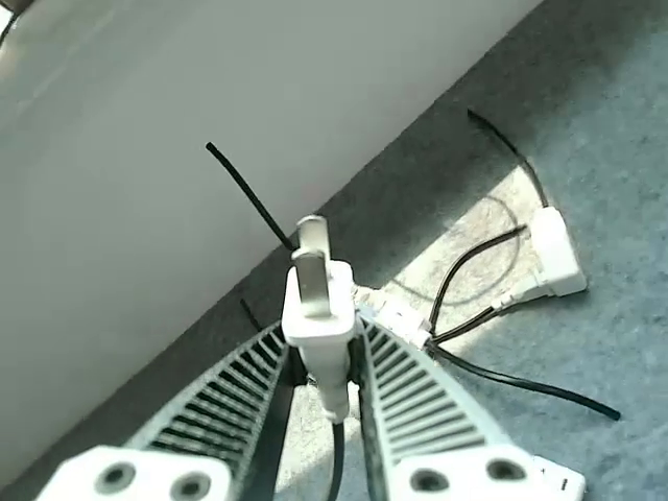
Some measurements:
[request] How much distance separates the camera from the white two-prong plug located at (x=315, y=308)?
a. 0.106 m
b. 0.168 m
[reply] a.
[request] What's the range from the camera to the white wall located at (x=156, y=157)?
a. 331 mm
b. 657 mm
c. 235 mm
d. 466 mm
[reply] a.
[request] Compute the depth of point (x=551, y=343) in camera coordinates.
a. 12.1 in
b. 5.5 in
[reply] a.
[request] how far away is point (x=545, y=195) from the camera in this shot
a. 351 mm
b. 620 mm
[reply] a.
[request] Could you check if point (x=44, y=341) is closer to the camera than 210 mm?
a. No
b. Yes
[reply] a.
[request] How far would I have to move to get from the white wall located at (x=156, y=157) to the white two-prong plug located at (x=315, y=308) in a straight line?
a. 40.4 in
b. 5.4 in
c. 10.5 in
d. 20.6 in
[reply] c.
